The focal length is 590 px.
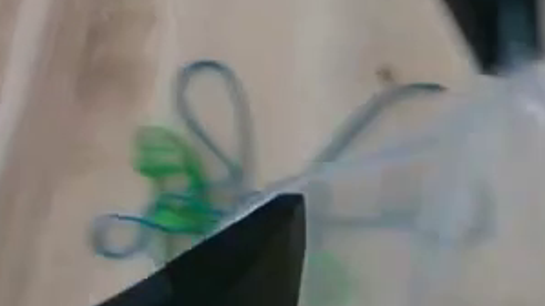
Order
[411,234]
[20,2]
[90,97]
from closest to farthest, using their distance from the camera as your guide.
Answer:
[411,234] < [90,97] < [20,2]

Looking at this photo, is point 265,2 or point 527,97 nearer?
point 527,97

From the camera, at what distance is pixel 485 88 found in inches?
11.42

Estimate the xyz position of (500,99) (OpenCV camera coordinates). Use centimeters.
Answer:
(11.6, -2.7, 28.7)

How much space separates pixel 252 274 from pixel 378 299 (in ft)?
0.689

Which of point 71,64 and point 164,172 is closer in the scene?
point 164,172

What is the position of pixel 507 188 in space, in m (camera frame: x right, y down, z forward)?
(0.114, 0.018, 0.274)

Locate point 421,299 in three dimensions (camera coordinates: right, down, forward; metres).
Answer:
(0.069, 0.068, 0.270)

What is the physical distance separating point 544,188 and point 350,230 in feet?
0.315

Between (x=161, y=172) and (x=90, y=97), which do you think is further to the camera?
(x=90, y=97)

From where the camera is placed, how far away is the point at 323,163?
30.0 cm

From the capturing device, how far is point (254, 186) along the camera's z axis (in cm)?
30.5

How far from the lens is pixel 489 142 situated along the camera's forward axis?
0.925 feet

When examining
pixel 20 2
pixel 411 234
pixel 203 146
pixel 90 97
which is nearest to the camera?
pixel 411 234

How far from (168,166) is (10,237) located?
0.282 feet

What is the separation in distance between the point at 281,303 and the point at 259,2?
26.6 cm

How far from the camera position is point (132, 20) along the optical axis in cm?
35.2

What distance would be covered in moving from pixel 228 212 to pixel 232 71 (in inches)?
3.02

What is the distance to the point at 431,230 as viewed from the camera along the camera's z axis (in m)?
0.278

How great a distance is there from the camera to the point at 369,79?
1.007ft

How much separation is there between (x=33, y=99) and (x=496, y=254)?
0.260m

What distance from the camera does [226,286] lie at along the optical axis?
0.238 feet

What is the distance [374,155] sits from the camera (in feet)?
0.967
